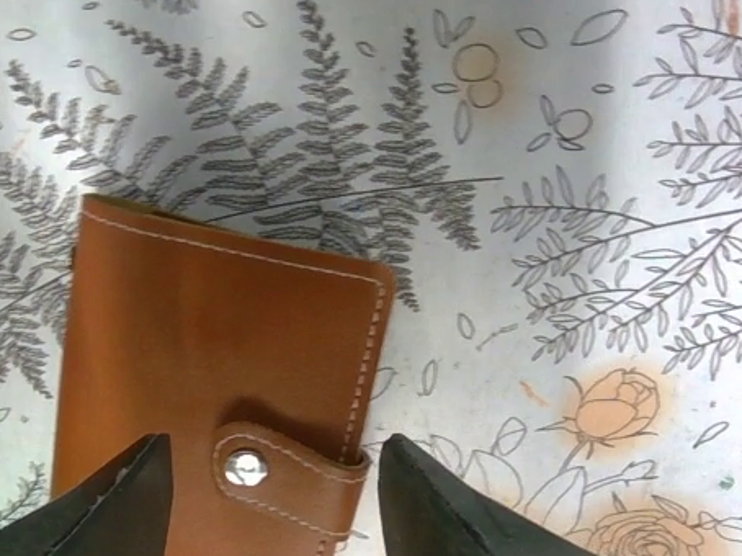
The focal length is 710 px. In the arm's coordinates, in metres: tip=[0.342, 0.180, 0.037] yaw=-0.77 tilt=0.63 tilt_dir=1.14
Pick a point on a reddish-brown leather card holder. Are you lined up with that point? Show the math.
Reddish-brown leather card holder: at (224, 339)
Going straight down, the gripper lands at: (290, 423)
Offset right in the picture ≈ -0.015 m
Offset up in the picture ≈ 0.019 m
Picture right, in the arm's axes = (cos(yaw), sin(yaw)) = (cos(-0.77), sin(-0.77)) = (0.718, -0.696)
Picture up, in the arm's axes = (-sin(yaw), cos(yaw)) = (0.696, 0.718)
Move = offset right × picture right + offset up × picture up = -0.015 × (0.718, -0.696) + 0.019 × (0.696, 0.718) = (0.002, 0.024) m
Target = tip + move = (0.342, 0.180) + (0.002, 0.024) = (0.344, 0.204) m
Distance to move = √(0.002² + 0.024²) = 0.024 m
Lined up (within 0.02 m)? 0.024 ≥ 0.02, so no
